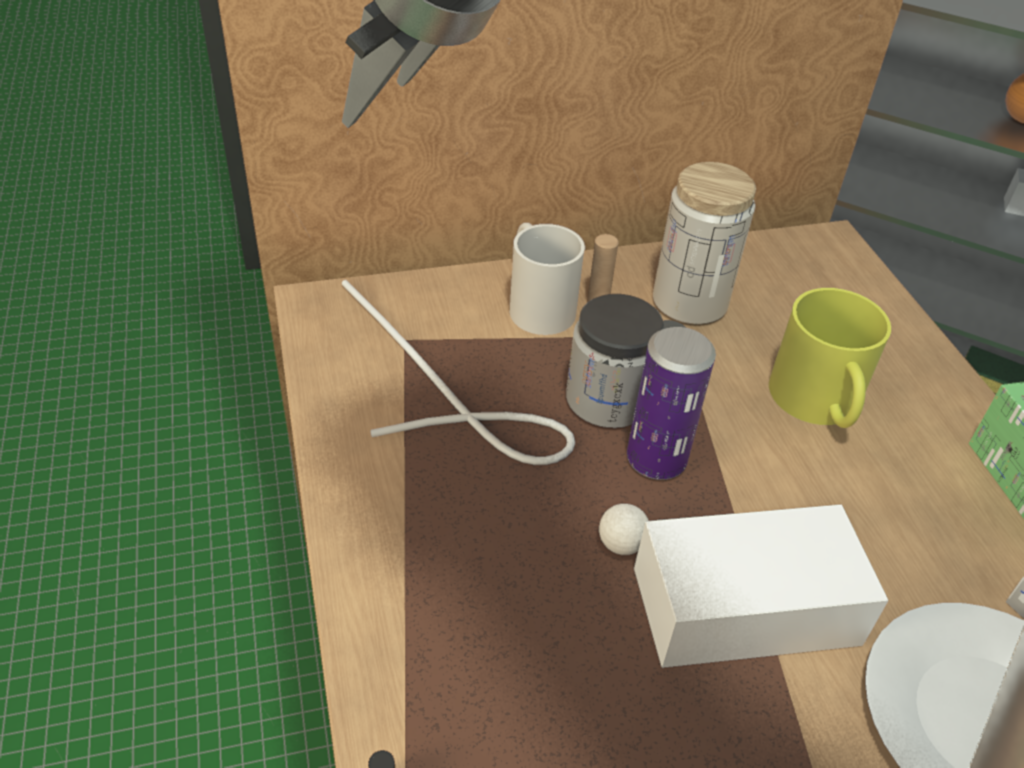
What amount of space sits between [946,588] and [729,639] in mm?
206

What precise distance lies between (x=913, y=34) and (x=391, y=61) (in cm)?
139.5

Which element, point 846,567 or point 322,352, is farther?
point 322,352

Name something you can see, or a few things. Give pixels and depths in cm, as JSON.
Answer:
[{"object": "mug", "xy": [545, 285], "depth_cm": 92.5}]

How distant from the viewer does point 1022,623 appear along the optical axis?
735 mm

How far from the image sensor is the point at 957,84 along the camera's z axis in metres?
1.561

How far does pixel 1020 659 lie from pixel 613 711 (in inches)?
16.88

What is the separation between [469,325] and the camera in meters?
0.972

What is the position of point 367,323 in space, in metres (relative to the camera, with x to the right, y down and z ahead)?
(-0.143, -0.060, 0.967)

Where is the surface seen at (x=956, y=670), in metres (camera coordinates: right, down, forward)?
(0.326, 0.210, 0.716)

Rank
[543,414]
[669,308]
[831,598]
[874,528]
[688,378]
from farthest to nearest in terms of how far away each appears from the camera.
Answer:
[669,308] > [543,414] > [874,528] > [688,378] > [831,598]

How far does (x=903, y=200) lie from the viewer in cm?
161.0

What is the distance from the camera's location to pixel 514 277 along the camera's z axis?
0.945 m

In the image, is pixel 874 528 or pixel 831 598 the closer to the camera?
pixel 831 598

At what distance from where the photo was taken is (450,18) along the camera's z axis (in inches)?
17.02

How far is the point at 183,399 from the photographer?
74.64 inches

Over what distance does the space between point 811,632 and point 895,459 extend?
0.236 m

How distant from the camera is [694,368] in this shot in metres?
0.747
